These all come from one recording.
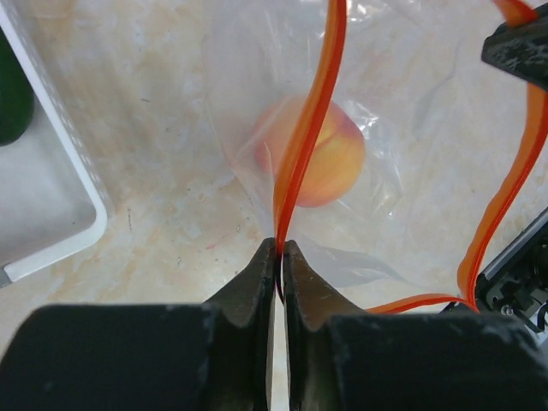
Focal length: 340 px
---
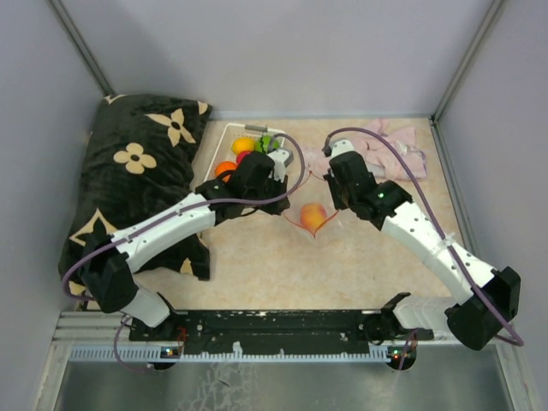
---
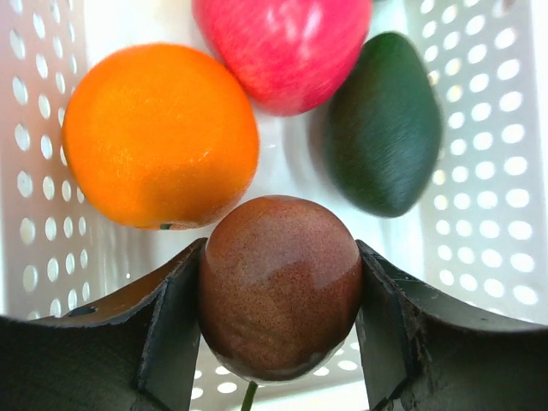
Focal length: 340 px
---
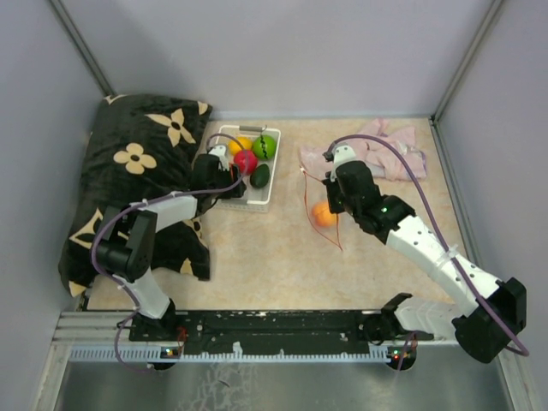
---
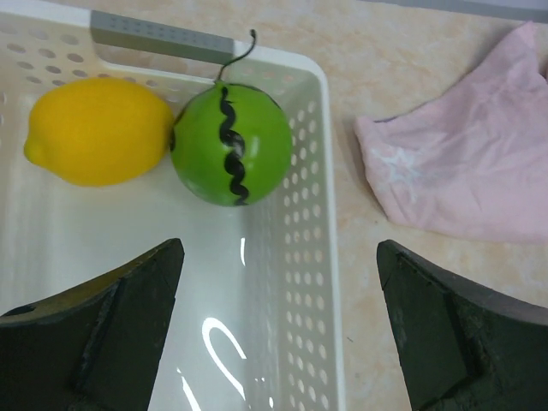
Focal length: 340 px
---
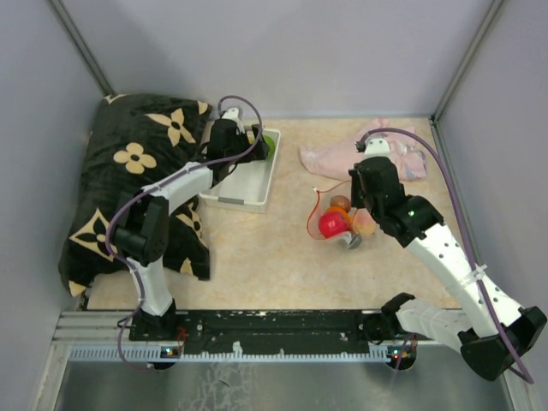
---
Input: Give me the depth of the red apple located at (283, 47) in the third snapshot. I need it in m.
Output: 0.129
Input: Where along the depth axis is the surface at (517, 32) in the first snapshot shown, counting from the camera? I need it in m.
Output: 0.132
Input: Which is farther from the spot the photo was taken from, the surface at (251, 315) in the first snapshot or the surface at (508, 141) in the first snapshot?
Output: surface at (508, 141) in the first snapshot
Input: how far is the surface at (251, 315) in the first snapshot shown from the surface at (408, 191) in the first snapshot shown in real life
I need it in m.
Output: 0.332
